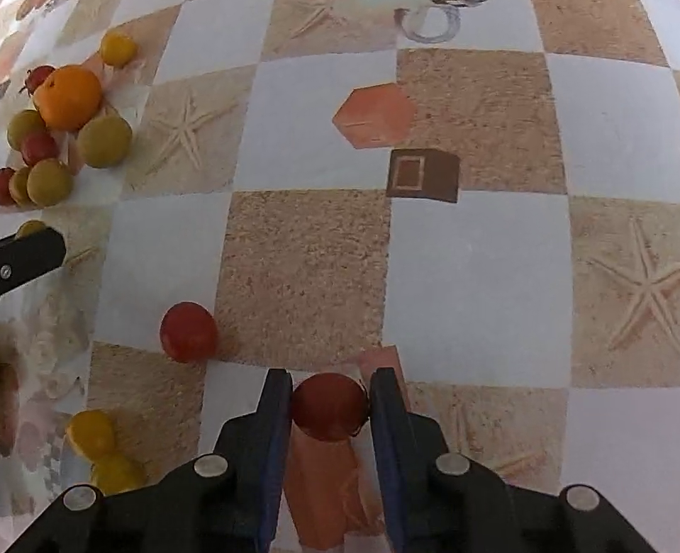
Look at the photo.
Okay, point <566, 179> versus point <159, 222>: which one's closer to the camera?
point <566, 179>
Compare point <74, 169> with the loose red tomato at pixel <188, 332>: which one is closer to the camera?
loose red tomato at pixel <188, 332>
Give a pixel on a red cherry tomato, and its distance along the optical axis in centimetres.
<330, 405>, 11.6 cm
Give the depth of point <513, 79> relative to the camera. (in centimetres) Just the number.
15.0
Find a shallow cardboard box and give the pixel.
Not in view
